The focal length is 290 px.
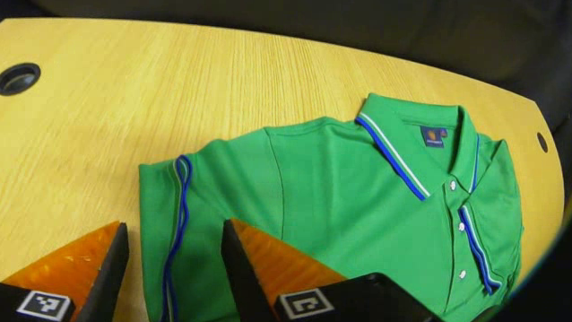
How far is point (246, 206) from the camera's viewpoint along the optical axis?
184 millimetres

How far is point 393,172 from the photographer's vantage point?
0.237 m

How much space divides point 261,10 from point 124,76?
17.9 centimetres

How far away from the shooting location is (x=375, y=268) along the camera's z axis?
0.602 ft

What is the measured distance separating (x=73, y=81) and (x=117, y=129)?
0.083m

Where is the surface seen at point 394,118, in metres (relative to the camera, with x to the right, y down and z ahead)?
(0.109, -0.040, 0.267)

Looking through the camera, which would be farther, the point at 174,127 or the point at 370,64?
the point at 370,64

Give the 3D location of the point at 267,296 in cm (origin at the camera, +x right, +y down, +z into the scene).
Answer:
(-0.2, 5.3, 9.0)

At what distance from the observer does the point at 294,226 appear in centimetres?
18.7

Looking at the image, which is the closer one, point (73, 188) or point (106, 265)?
point (106, 265)

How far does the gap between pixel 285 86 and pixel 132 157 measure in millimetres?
159

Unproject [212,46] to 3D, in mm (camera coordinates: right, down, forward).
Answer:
(-73, -137, 272)

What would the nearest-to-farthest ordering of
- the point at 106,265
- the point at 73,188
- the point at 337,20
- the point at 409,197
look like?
the point at 106,265
the point at 73,188
the point at 409,197
the point at 337,20

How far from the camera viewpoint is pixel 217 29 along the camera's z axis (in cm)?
29.3

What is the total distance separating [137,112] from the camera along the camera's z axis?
0.654 ft

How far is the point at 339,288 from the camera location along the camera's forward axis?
3.54 inches

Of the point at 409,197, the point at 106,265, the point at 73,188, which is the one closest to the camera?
the point at 106,265

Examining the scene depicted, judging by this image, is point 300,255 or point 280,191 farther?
point 280,191

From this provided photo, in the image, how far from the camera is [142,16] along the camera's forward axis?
0.265 meters

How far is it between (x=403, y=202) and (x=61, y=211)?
0.808 ft

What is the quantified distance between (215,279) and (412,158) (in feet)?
0.636

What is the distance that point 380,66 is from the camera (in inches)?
13.17

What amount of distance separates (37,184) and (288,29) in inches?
12.54
